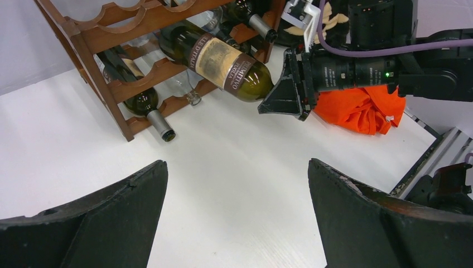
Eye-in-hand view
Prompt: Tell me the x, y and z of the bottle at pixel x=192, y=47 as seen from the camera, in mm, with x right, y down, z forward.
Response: (-81, -147, 407)

